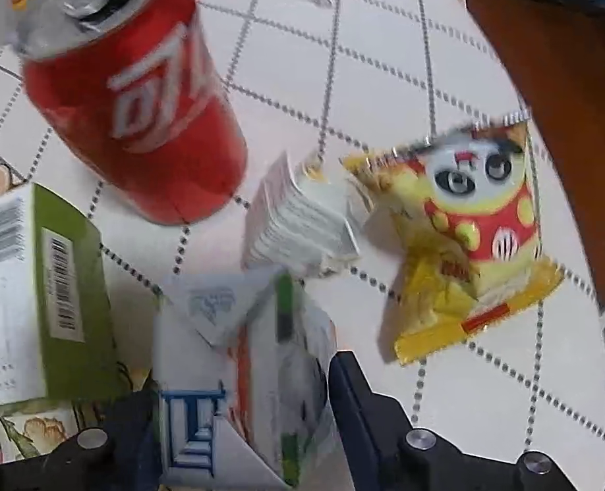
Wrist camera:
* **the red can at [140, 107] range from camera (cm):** 10.8
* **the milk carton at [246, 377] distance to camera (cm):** 7.6
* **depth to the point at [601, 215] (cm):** 62.9
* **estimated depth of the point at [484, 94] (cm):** 20.4
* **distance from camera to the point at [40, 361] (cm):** 11.1
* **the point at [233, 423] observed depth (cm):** 7.3
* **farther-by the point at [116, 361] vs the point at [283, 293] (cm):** 7.8
